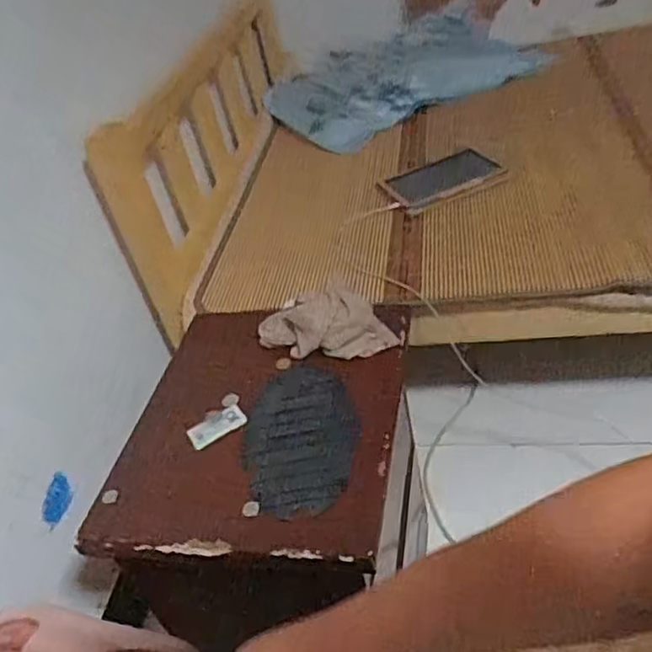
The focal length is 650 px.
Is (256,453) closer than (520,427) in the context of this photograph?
Yes

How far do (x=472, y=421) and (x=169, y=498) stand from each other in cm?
72.6

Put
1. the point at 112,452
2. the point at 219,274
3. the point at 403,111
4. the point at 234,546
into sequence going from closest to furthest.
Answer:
the point at 234,546 → the point at 112,452 → the point at 219,274 → the point at 403,111

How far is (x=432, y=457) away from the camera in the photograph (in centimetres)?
119.7

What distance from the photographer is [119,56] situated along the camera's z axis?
1.163 meters

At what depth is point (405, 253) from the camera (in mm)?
1188

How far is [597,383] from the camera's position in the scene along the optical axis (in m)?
1.269

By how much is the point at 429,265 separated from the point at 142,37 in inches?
24.69

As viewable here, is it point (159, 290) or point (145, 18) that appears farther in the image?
point (159, 290)

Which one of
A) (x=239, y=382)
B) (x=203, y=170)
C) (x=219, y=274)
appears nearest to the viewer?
(x=239, y=382)

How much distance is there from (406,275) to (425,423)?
41.0 centimetres

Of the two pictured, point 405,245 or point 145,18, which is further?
point 405,245

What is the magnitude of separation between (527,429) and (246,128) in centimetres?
88.3

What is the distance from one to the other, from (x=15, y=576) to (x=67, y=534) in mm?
90

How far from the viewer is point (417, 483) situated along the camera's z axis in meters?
1.123

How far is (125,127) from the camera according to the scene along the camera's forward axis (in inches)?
39.11

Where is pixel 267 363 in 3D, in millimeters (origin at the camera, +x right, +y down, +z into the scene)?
(-75, 48, 829)

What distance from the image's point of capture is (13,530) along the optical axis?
92.1 cm

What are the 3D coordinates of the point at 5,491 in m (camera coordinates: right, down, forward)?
(-0.448, 0.231, 0.908)

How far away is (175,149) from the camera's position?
3.985ft

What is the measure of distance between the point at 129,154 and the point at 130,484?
559 mm

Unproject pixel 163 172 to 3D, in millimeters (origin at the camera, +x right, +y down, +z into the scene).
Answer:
(-305, -289, 1222)

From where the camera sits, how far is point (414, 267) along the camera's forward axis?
119.2cm
